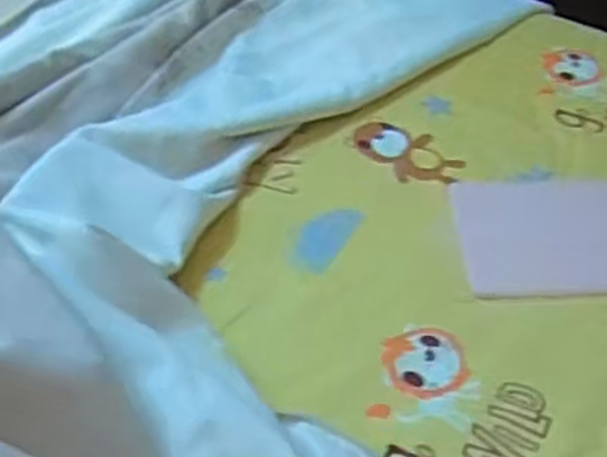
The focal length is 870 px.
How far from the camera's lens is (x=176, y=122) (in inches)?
40.93

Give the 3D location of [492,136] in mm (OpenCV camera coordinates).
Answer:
(243, -118, 1103)

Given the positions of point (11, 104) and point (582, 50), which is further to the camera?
point (582, 50)

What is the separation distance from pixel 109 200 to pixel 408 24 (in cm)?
53.7

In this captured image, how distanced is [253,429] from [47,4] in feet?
2.42

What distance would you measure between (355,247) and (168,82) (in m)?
0.34

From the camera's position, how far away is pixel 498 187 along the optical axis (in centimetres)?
104.1

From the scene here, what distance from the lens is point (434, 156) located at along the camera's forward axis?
108.1 cm

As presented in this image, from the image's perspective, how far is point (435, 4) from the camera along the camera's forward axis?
1.26 meters

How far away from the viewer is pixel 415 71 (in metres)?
1.18

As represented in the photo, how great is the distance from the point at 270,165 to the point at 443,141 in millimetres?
225

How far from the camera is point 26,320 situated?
656 mm

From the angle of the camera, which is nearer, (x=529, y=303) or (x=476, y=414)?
(x=476, y=414)

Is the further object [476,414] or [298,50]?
[298,50]

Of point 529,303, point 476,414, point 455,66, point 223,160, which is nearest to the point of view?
point 476,414

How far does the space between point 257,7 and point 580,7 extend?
179.9cm

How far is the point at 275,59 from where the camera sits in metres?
1.20

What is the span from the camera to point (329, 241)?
97.8cm

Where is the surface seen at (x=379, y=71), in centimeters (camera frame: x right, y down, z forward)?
(10.2, -21.1, 116.1)

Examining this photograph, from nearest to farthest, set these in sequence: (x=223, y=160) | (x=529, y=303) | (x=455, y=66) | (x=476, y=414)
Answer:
1. (x=476, y=414)
2. (x=529, y=303)
3. (x=223, y=160)
4. (x=455, y=66)

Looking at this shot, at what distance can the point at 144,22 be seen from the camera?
1126mm

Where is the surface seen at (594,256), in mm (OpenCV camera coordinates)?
(326, 31, 959)

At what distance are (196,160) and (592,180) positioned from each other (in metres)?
0.48
